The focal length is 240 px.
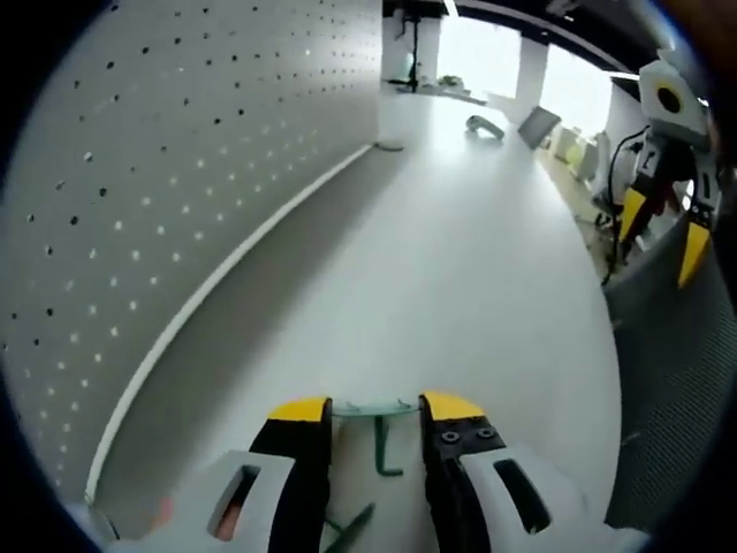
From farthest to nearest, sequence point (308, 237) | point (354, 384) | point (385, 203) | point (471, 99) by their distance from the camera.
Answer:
point (471, 99) → point (385, 203) → point (308, 237) → point (354, 384)

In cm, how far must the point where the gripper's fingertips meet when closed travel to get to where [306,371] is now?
4.3

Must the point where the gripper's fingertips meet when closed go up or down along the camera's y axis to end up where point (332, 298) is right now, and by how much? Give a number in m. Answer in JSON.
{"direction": "up", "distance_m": 0.038}

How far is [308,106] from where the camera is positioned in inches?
8.50

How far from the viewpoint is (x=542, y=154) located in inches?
131.48

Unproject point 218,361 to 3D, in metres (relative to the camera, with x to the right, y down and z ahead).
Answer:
(-0.109, 0.056, 0.141)

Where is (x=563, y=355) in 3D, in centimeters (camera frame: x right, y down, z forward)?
(15.4, 5.9, 14.6)

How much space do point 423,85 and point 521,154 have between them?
3.00 m

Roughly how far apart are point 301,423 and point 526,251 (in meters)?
0.26

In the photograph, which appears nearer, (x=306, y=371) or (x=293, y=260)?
(x=306, y=371)

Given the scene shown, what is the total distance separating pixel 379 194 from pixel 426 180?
0.08 metres

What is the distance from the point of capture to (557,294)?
18.7 centimetres

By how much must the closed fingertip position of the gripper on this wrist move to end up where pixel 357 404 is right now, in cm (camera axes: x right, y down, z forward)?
(-0.6, 2.2, 0.6)

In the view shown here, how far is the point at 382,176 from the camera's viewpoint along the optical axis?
12.63 inches

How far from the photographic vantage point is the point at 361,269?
20.2 centimetres

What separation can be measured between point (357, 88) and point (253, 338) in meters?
0.36

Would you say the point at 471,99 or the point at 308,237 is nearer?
the point at 308,237

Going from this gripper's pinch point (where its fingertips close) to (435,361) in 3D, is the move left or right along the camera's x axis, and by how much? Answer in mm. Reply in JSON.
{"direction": "right", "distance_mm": 44}

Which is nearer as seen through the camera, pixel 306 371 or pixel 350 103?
pixel 306 371

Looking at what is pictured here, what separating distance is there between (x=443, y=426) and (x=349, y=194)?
268 mm

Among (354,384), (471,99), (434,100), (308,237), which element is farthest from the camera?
(471,99)

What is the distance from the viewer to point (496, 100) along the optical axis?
11.050 feet

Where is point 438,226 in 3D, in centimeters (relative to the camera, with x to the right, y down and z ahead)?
(6.9, -5.8, 24.5)

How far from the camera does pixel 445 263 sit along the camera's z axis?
0.21m

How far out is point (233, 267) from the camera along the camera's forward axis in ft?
0.66

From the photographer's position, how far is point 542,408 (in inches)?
4.75
